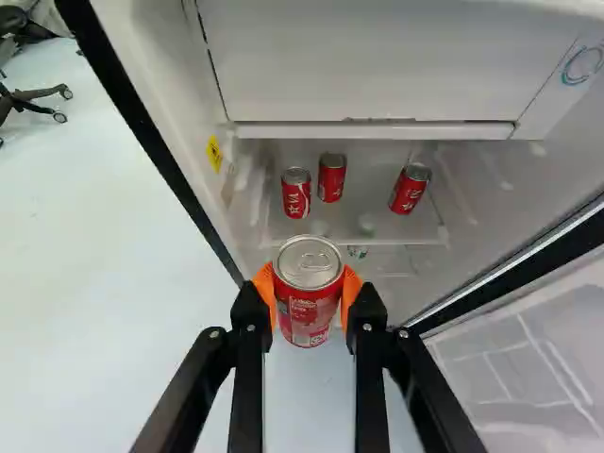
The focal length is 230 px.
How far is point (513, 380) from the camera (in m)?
0.293
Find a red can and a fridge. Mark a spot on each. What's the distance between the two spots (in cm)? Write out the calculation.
Red can: at (413, 178), depth: about 42.4 cm
Fridge: at (233, 92), depth: about 21.4 cm
Offset across the image: about 26.9 cm
Depth offset = 42.4 - 21.4 = 21.0 cm
Straight-line distance = sqrt(offset across the image^2 + depth offset^2) = sqrt(26.9^2 + 21.0^2) = 34.1 cm
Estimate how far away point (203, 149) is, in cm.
21.0
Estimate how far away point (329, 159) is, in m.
0.454
